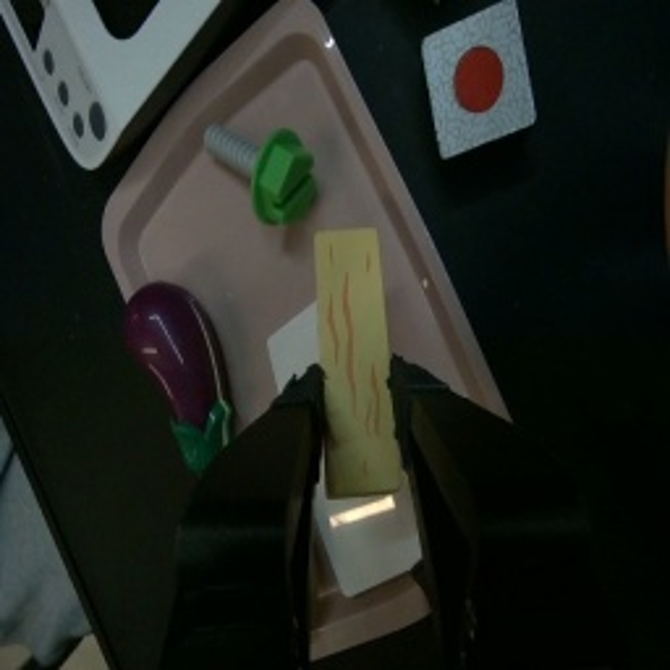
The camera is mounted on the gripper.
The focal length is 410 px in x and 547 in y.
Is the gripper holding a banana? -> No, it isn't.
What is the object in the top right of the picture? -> A pale grey square piece with a red circle on it.
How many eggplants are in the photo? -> There is one eggplant.
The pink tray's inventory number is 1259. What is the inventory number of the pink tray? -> The pink tray's inventory number is 1259.
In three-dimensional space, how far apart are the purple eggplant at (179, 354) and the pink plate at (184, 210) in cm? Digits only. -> 6.5
